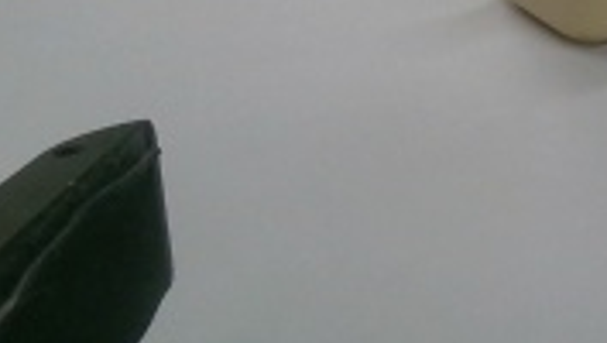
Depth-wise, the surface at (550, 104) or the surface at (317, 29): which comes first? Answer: surface at (550, 104)
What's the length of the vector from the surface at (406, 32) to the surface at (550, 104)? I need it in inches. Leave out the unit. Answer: 3.5
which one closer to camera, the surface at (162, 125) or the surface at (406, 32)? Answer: surface at (162, 125)
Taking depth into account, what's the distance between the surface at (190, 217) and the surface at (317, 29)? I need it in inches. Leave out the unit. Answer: 5.5
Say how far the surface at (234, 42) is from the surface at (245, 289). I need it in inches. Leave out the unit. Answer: 6.2
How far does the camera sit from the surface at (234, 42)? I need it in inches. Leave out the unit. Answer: 14.1
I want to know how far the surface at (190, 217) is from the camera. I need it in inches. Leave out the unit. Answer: 10.3
